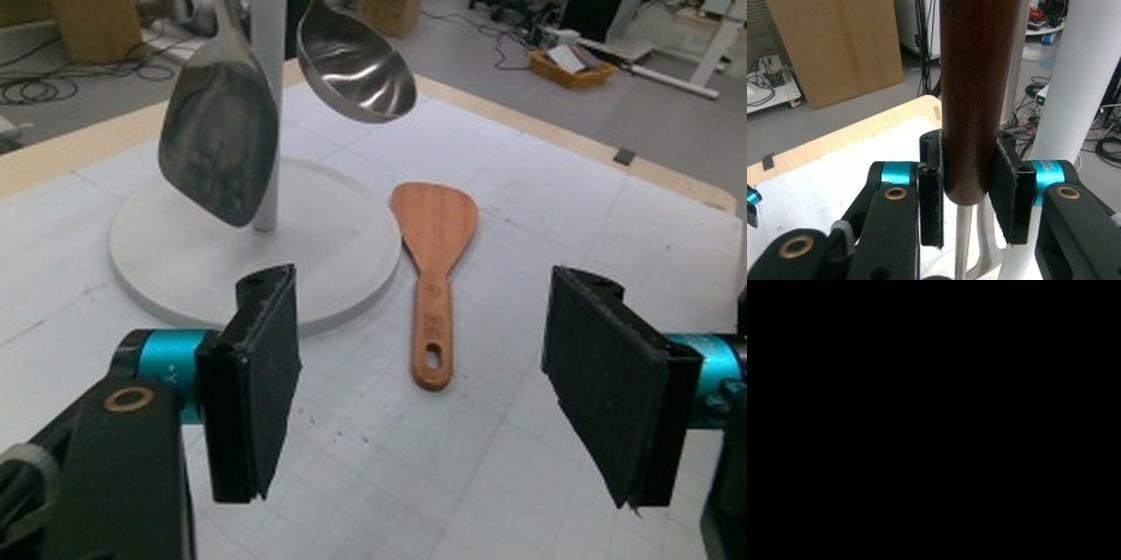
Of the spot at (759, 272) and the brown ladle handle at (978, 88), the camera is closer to the spot at (759, 272).
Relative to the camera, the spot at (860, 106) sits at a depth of one hundred eighty-seven centimetres.
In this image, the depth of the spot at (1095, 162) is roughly one hundred thirty-six centimetres.
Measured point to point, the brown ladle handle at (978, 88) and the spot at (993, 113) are one centimetre apart.
